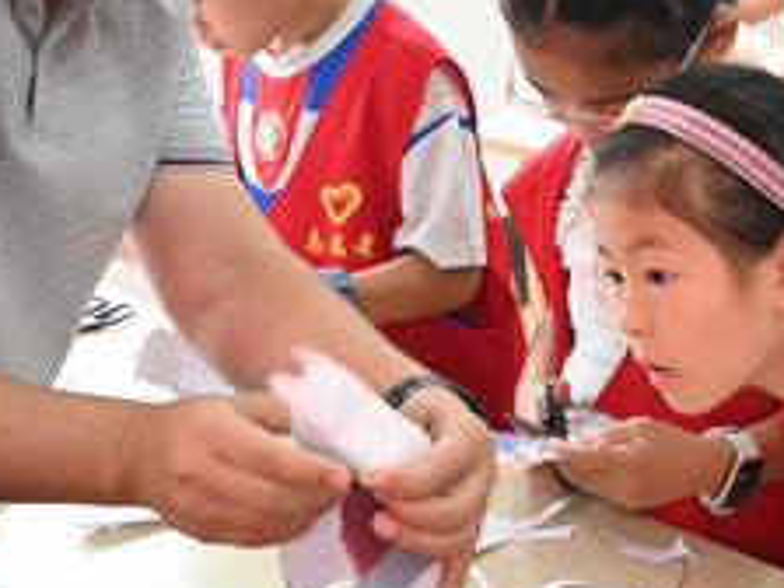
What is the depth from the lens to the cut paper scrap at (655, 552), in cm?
143.6
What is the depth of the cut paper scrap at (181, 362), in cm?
122.2
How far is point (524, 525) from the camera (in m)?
1.50
